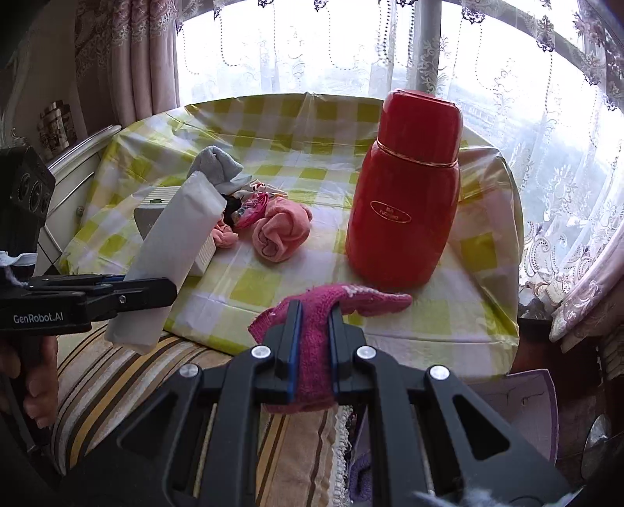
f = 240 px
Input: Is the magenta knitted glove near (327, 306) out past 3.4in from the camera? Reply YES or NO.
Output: YES
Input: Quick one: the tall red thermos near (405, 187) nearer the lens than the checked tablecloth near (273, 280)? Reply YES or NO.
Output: YES
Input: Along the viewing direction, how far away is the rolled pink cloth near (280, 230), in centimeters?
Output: ~32cm
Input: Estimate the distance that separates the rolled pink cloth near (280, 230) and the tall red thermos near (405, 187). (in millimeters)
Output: ~171mm
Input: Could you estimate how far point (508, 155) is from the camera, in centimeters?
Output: ~52cm
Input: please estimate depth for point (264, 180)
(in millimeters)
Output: ~523mm
